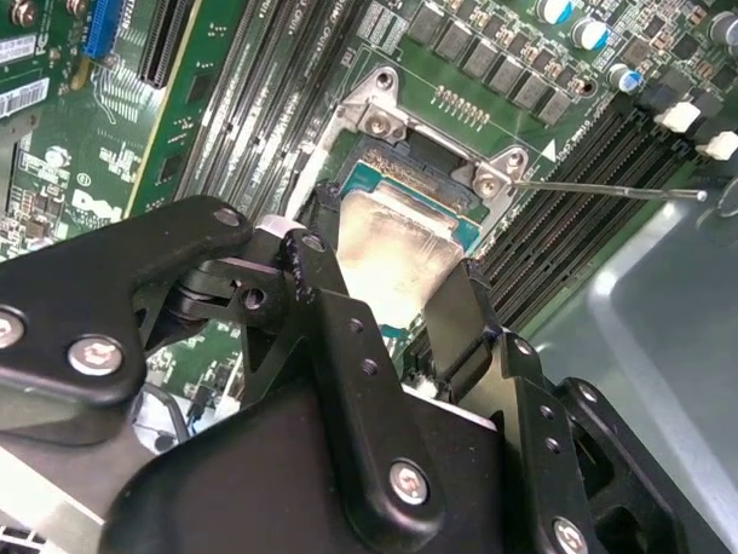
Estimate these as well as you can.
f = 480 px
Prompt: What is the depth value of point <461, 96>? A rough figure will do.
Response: Close to 164 millimetres.

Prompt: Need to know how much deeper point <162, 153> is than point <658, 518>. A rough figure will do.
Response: Estimated 62 millimetres.

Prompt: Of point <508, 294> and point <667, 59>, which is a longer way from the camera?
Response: That's point <508, 294>.

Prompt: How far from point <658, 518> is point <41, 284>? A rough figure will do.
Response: About 109 millimetres apart.

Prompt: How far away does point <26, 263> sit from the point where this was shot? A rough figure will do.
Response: It's about 66 millimetres away.

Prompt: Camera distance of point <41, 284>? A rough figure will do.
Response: The depth is 64 millimetres.

